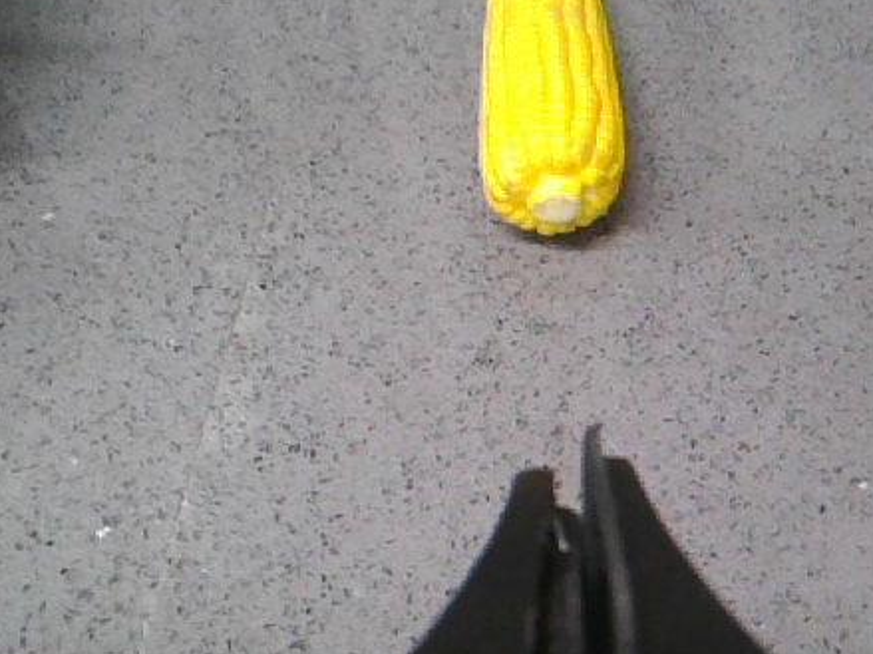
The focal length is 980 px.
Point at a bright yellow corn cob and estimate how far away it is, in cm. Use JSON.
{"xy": [553, 146], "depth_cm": 32.5}
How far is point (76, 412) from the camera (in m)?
0.309
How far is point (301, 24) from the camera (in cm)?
43.3
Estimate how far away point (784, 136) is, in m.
0.389
